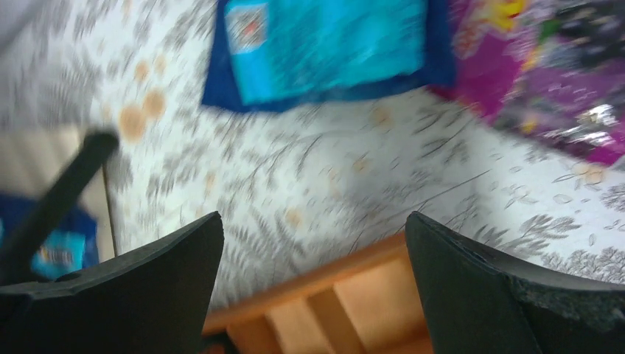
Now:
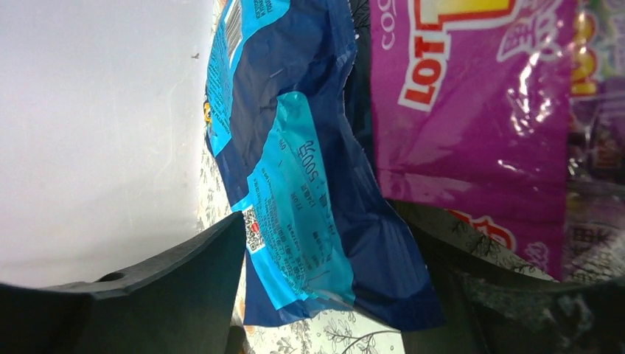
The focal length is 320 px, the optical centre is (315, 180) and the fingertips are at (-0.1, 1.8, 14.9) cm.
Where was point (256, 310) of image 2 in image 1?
[215, 98]
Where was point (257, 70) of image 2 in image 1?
out of view
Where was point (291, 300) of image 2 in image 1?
[264, 95]
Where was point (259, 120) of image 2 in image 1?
out of view
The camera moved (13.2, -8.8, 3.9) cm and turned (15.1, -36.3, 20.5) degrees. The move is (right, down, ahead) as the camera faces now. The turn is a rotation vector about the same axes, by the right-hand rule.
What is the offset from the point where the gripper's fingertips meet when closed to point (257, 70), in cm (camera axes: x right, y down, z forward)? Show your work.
Same point in image 1: out of view, so can't triangulate
Depth by eye ~ 13.1 cm
Right of the camera = (x - centre x) * depth / focal length = (257 - 315) * 13.1 / 320 = -2.4 cm
Down from the camera = (y - centre y) * depth / focal length = (70 - 180) * 13.1 / 320 = -4.5 cm
From the fingertips = (right, down, depth) - fingertips = (-2.4, -4.5, 13.1) - (-0.1, 1.8, 14.9) = (-2.3, -6.3, -1.8) cm
Between the fingers? no
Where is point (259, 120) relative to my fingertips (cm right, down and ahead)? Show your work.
Same point in image 1: out of view, so can't triangulate
Depth by eye ~ 14.2 cm
Right of the camera = (x - centre x) * depth / focal length = (259 - 315) * 14.2 / 320 = -2.5 cm
Down from the camera = (y - centre y) * depth / focal length = (120 - 180) * 14.2 / 320 = -2.7 cm
From the fingertips = (right, down, depth) - fingertips = (-2.5, -2.7, 14.2) - (-0.1, 1.8, 14.9) = (-2.4, -4.5, -0.7) cm
Between the fingers? no
